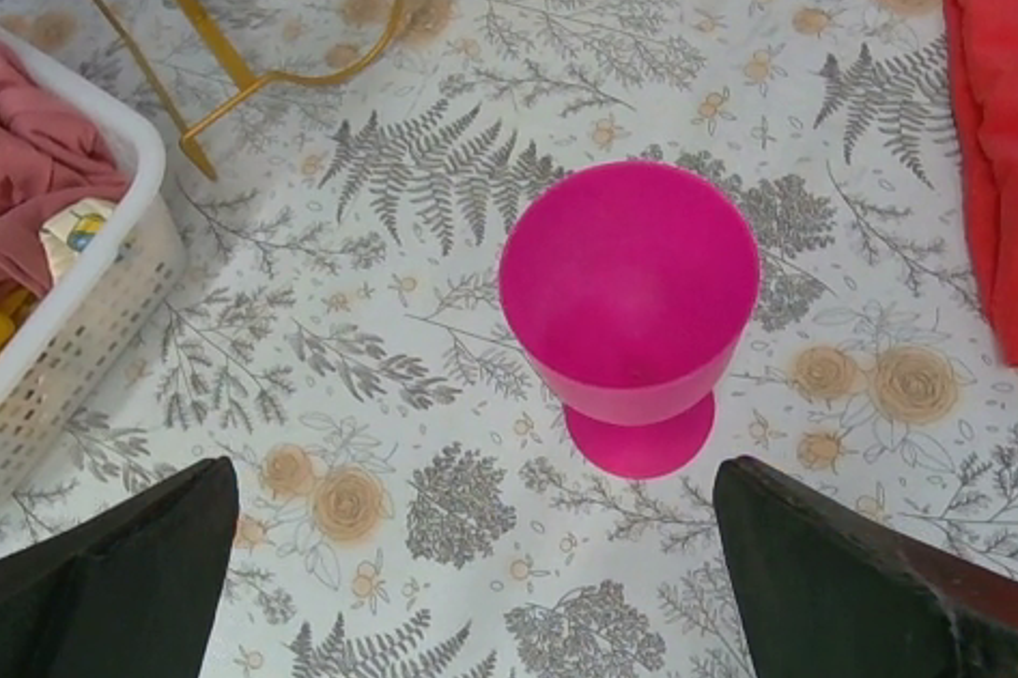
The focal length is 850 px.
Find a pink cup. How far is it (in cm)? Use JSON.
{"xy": [629, 278], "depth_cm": 35.0}
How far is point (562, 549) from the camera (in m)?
0.415
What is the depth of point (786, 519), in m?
0.118
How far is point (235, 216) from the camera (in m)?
0.518
